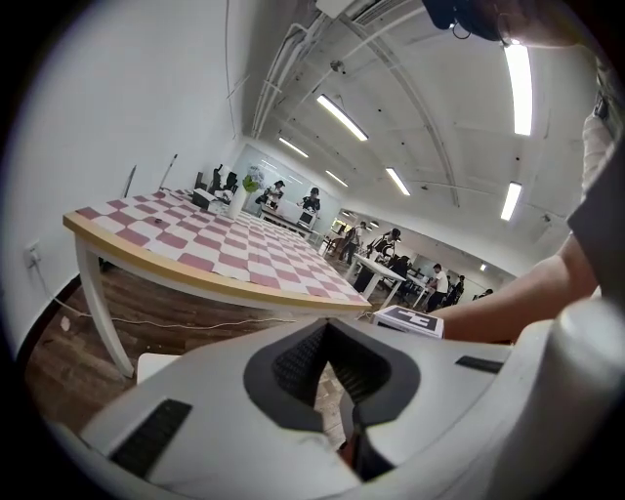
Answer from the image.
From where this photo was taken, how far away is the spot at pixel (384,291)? 3.872 m
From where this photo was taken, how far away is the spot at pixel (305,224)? 2.365 m
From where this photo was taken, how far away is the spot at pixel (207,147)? 1.904 m
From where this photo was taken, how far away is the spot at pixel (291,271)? 0.505 m
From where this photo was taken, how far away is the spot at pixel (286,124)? 3.638 m
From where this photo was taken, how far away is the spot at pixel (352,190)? 5.442 m
